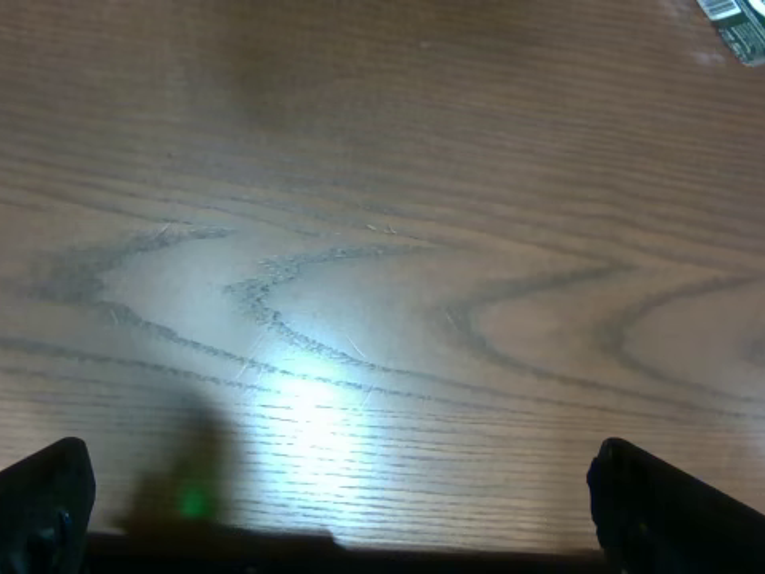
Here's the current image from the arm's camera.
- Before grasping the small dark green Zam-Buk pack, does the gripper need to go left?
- no
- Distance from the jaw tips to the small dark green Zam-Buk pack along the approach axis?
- 0.209 meters.
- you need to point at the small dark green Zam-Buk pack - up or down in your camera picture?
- Head up to aim at the small dark green Zam-Buk pack.
